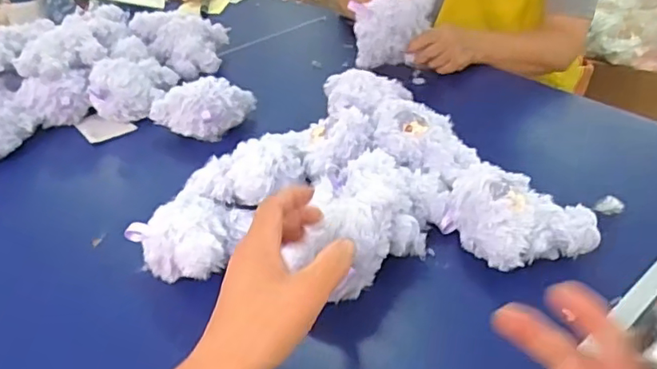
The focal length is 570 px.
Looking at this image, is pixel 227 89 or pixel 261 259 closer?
pixel 261 259

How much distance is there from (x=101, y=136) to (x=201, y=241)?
362 millimetres

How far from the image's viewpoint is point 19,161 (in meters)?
0.751

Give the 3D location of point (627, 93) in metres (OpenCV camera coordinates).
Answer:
(0.737, -0.225, 1.391)

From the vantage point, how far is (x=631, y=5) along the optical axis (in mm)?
1366

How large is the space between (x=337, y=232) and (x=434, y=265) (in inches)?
4.58

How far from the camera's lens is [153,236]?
0.522m

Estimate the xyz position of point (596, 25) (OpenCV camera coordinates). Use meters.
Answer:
(0.671, -0.397, 1.415)

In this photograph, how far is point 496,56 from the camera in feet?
2.805

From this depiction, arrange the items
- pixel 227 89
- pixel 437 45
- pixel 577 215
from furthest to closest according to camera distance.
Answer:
pixel 437 45 → pixel 227 89 → pixel 577 215

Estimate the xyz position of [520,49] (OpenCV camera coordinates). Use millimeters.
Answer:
(293, -206, 863)

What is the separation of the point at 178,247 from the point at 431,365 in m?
0.240

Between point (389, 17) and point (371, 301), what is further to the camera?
point (389, 17)

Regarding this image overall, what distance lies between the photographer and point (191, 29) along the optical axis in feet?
3.028

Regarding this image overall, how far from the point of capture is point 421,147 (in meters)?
0.638

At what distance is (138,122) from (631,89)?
1.175 m

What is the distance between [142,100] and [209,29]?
0.214m

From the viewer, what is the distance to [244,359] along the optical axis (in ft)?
1.091

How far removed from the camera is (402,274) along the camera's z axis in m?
0.537

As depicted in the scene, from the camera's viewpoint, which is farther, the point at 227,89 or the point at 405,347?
the point at 227,89

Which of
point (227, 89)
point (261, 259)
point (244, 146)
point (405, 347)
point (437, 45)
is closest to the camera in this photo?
point (261, 259)

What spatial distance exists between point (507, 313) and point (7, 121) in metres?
0.675

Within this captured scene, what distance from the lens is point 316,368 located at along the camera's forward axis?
0.461 meters
